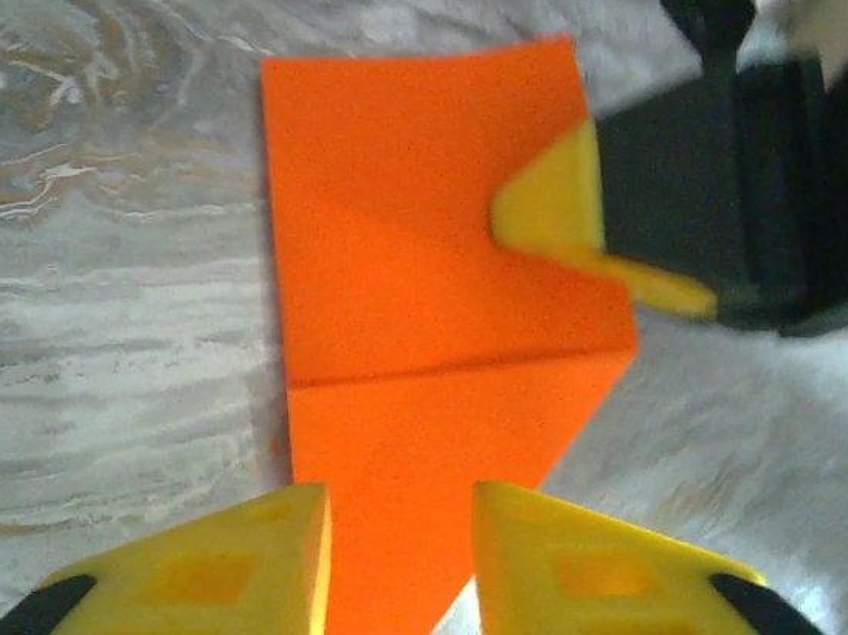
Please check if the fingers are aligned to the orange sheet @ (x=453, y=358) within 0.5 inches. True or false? False
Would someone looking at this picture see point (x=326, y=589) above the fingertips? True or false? False
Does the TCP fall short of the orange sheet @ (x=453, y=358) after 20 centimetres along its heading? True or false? False
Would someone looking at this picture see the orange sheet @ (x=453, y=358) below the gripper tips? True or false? False
